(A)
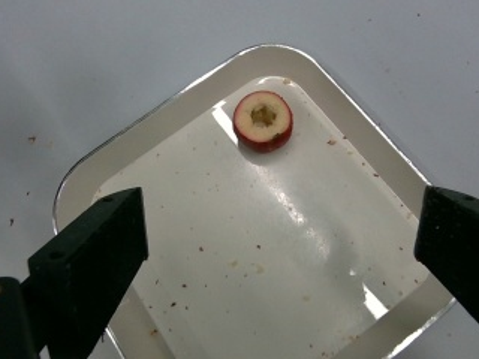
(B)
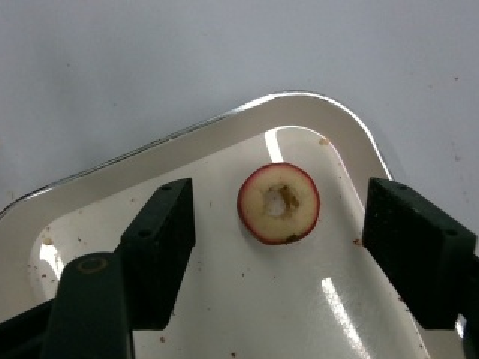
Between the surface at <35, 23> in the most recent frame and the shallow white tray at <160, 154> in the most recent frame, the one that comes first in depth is the shallow white tray at <160, 154> in the most recent frame.
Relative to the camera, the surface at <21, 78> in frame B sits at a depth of 14 centimetres.
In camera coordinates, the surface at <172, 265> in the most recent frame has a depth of 8 centimetres.
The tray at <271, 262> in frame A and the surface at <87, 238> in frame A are 10 centimetres apart.
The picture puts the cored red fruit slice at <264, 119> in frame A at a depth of 16 centimetres.
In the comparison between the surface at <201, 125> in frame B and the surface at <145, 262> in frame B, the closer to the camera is the surface at <145, 262> in frame B.
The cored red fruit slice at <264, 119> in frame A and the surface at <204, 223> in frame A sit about 6 centimetres from each other.
